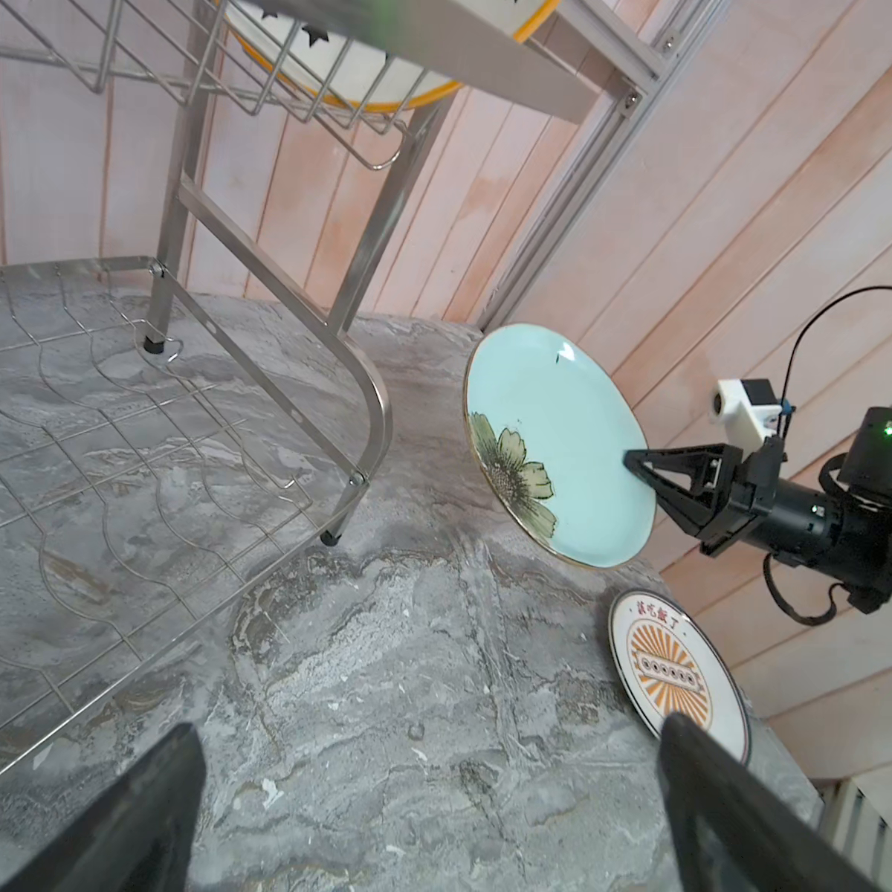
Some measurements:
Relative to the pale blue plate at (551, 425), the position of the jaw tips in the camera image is lower.
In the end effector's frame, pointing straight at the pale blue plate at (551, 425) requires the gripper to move down.
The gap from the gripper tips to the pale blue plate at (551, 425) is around 348mm.
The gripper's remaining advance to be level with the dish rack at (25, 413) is 262mm.
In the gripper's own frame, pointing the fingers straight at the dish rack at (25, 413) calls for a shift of 283mm to the left and 44mm down.
